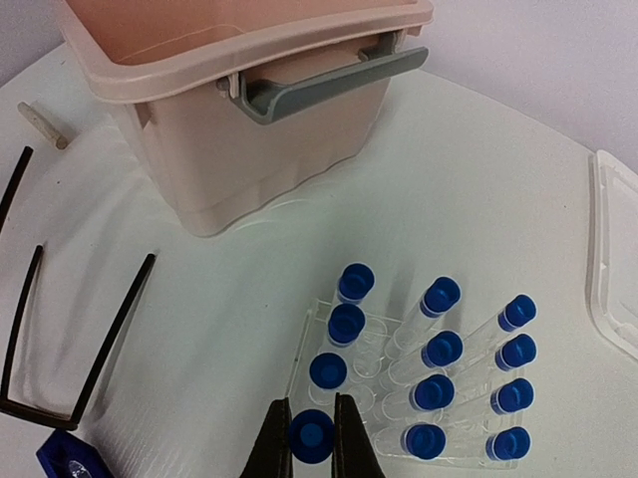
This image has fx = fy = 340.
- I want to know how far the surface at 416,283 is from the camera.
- Approx. 231 millimeters
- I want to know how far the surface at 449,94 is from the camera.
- Approx. 383 millimeters
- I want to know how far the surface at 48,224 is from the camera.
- Approx. 230 millimeters
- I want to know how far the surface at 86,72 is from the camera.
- Approx. 107 millimeters
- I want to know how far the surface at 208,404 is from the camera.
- Approx. 175 millimeters
